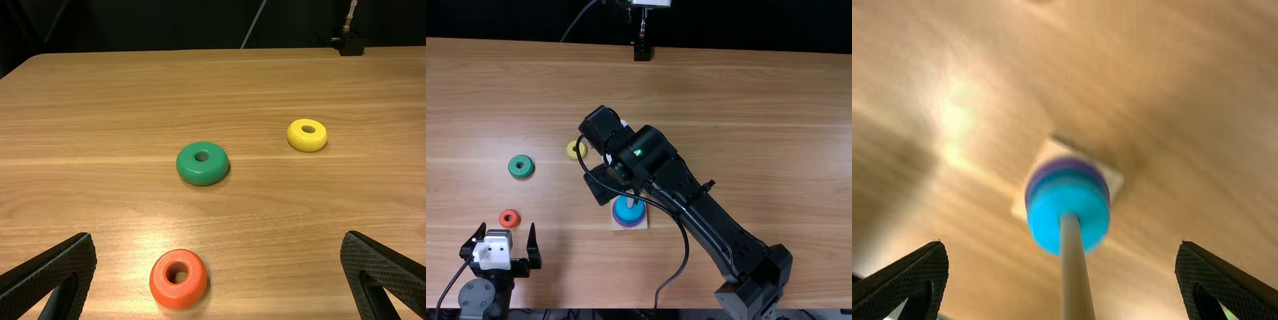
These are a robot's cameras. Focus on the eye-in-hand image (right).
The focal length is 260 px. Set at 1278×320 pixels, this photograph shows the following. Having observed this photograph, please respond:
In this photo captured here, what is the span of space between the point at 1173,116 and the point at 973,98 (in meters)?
0.194

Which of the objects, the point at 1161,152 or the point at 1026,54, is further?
the point at 1161,152

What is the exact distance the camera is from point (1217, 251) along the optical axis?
28.7cm

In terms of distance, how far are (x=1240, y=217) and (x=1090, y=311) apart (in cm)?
24.8

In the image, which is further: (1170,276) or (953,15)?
(1170,276)

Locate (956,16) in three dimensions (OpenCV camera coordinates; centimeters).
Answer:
(-9.4, -13.0, 23.1)

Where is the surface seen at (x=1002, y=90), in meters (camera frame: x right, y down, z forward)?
(-0.056, -0.067, 0.246)

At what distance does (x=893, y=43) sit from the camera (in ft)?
0.774

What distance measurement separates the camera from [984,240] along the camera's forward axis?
0.282 m

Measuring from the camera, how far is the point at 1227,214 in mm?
277

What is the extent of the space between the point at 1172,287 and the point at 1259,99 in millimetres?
222

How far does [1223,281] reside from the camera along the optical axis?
0.067m

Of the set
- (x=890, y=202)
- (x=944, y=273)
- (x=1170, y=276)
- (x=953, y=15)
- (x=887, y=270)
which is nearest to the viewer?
(x=887, y=270)

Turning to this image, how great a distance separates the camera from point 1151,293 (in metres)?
0.299

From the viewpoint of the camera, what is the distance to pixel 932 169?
0.264 metres

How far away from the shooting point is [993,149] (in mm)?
259

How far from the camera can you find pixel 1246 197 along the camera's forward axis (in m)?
0.273

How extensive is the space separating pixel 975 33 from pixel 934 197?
169 mm

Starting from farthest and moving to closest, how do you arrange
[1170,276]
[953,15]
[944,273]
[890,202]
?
[1170,276]
[890,202]
[953,15]
[944,273]

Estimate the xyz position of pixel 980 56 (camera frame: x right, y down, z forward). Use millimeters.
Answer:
(-75, -97, 239)

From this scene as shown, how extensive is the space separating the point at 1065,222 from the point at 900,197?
0.640 ft

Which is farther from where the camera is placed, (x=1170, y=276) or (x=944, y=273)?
(x=1170, y=276)
